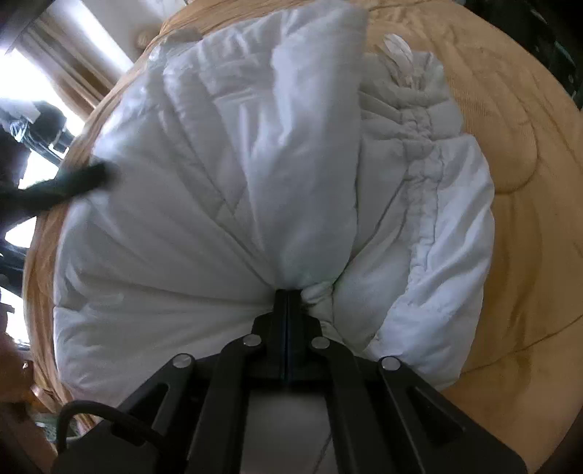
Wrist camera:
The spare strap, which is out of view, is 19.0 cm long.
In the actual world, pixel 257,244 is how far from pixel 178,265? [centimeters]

The straight-line distance between pixel 257,244 and pixel 178,265 is 4.2 centimetres.

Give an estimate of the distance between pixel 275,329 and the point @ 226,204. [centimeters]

Pixel 275,329 and the point @ 226,204 are 6.2 centimetres apart.

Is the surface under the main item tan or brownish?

Yes, it's tan.

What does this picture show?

A black gripper at a bunched-up, glossy silver-grey piece of fabric on a tan, creased surface.

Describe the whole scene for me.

A crumpled, shiny pale grey fabric item with stitched seams lies on a wrinkled tan surface. Black gripper fingers reach in from the bottom edge, close to the fabric. Blurry dark shapes and a bright patch show along the left side.

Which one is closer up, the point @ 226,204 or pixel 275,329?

For the point @ 226,204 versus pixel 275,329, closer to the camera is pixel 275,329.

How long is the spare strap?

19.0 cm

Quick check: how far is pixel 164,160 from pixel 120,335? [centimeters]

The straight-line distance between pixel 164,160 and pixel 120,335 is 10.0 centimetres.

